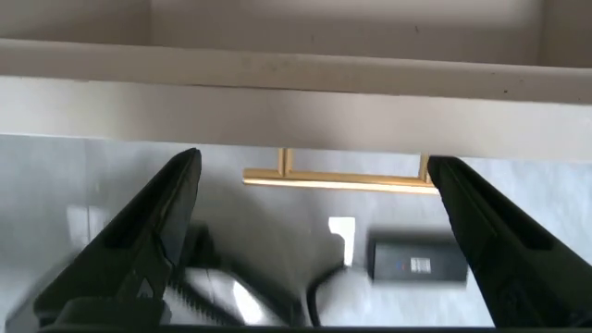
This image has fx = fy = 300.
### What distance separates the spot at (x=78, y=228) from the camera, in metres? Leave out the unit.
0.683

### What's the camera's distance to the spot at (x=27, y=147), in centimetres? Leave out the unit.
65.1

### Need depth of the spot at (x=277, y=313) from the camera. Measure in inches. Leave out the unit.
17.4

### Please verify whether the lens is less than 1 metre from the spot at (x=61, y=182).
Yes.

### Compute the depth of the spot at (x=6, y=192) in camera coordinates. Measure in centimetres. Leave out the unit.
66.7

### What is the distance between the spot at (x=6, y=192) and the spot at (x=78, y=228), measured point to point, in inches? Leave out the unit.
6.8

